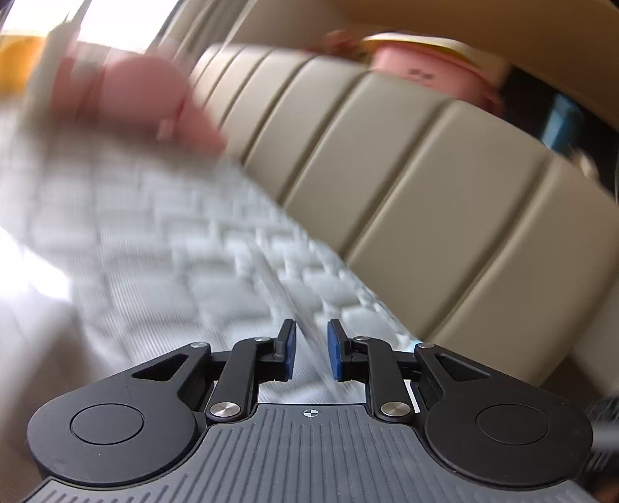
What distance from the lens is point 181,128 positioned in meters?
0.55

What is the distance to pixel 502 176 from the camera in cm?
32.0

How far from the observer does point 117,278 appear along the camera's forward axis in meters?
0.18

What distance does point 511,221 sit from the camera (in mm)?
311

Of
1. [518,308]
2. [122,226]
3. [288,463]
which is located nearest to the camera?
[288,463]

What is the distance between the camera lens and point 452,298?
1.166 feet

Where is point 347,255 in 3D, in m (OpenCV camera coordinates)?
(0.061, 0.000, 0.467)

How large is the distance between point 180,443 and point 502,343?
1.274 feet

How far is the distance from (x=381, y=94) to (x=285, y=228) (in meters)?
0.29

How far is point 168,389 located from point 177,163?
0.49 metres

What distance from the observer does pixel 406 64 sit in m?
0.53

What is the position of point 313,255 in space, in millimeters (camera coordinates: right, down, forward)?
(4, 1, 399)

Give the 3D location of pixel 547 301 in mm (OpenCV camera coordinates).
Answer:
(301, 59, 272)

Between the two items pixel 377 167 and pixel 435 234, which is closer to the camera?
pixel 435 234

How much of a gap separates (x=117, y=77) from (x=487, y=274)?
0.70 m

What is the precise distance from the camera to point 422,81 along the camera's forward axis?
20.25 inches

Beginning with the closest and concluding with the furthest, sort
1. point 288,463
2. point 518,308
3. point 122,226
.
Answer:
point 288,463
point 122,226
point 518,308

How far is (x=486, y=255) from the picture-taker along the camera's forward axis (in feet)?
1.08

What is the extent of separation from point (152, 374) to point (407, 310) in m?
0.38

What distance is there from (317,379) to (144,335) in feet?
0.40

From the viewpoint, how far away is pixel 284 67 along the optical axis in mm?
608

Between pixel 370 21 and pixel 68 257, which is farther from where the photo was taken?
pixel 370 21

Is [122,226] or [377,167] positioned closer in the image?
[122,226]
